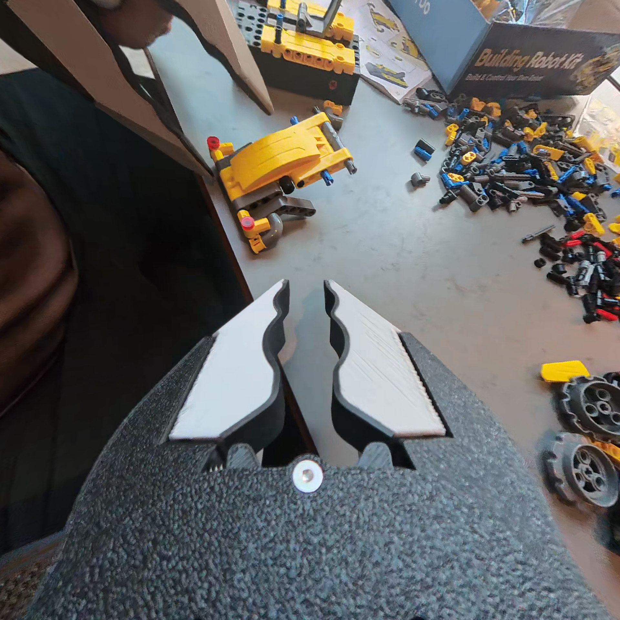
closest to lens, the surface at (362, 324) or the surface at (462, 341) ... The surface at (362, 324).
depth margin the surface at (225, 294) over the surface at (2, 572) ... 295 millimetres.
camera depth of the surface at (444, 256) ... 198 millimetres.
